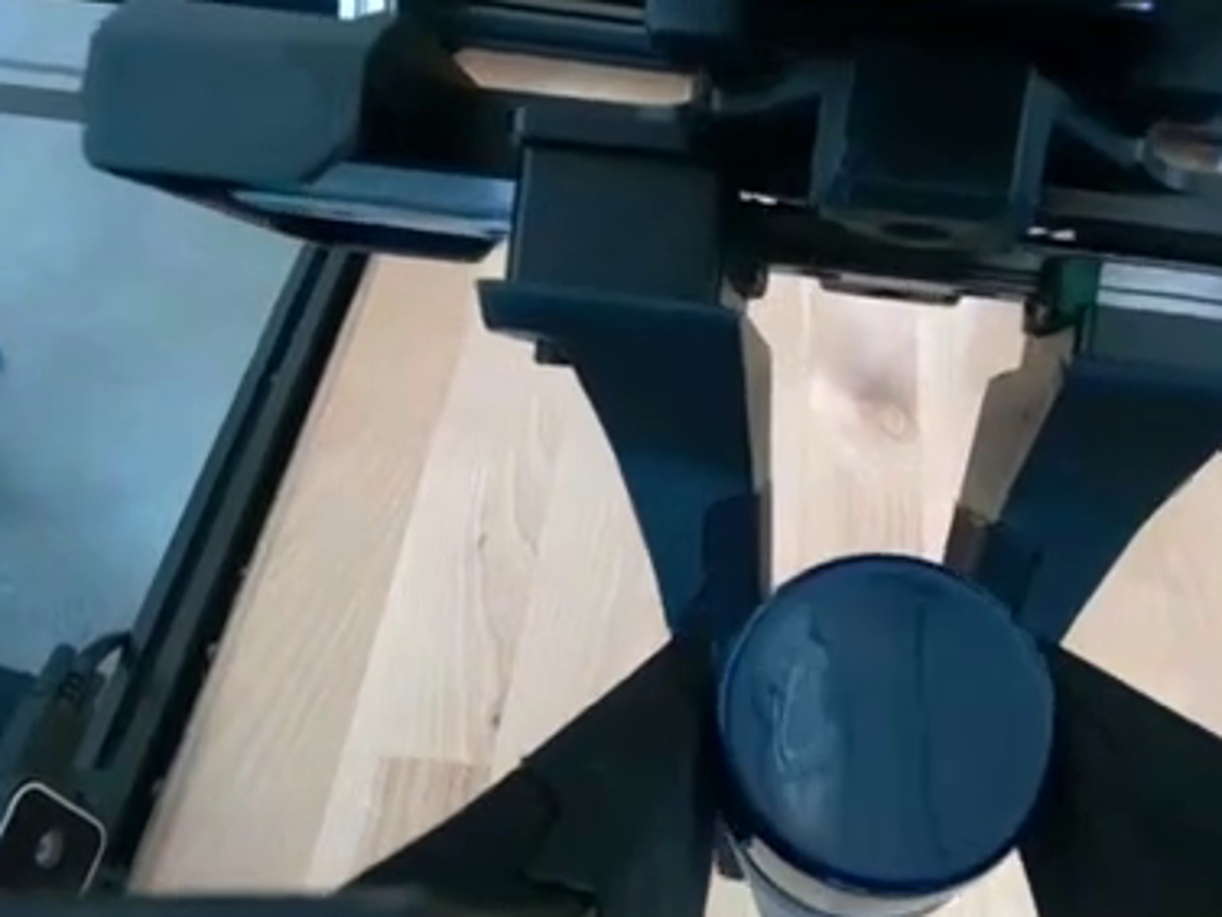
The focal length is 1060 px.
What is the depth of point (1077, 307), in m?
0.118
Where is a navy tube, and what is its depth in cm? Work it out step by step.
Pixel: (882, 723)
Edge pixels: (767, 603), (961, 883)
Apparent size = √((961 - 767)² + (883 - 603)²) = 341 px
Physical size ≈ 2.8 cm
Depth = focal length · physical size / apparent size = 1060 · 2.8 / 341 = 8.7 cm
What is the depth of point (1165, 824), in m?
0.071
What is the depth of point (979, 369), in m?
0.448
